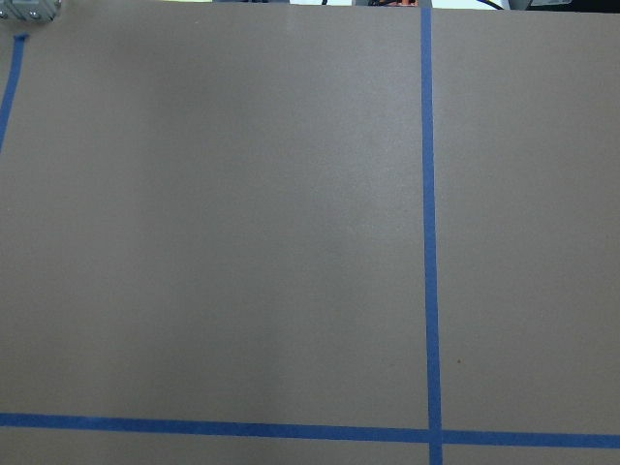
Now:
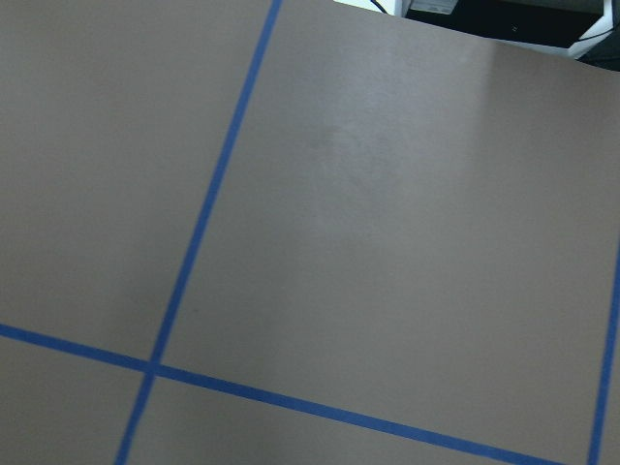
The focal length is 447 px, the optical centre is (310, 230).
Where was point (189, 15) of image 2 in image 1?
[314, 42]
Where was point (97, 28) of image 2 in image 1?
[224, 72]
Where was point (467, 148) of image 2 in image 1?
out of view
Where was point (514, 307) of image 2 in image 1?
out of view
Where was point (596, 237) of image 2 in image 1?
out of view
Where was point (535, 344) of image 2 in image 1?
out of view
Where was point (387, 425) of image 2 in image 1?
out of view
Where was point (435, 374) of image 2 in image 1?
out of view
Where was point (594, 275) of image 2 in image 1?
out of view
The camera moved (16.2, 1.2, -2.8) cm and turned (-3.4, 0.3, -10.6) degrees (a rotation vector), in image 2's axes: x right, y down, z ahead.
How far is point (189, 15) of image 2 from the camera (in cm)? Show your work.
Same point in image 1: (314, 42)
Lens distortion: small
Corrected for the turn = (314, 42) rotated by (3.4, -0.3, 10.6) degrees = (350, 14)
Parallax in x = 350 - 189 = 161 px
Pixels from centre = 350 - 310 = 40 px
Depth = (focal length * move right - pixels from centre * move ahead) / parallax = (447 * 16.2 - 40 * (-2.8)) / 161 = (7241.4 - (-112)) / 161 = 7353.4 / 161 = 45.7 cm
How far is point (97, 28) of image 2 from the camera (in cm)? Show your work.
Same point in image 1: (224, 72)
Lens distortion: small
Corrected for the turn = (224, 72) rotated by (3.4, -0.3, 10.6) degrees = (253, 28)
Parallax in x = 253 - 97 = 156 px
Pixels from centre = 253 - 310 = -57 px
Depth = (focal length * move right - pixels from centre * move ahead) / parallax = (447 * 16.2 - (-57) * (-2.8)) / 156 = (7241.4 - 159.6) / 156 = 7081.8 / 156 = 45.4 cm
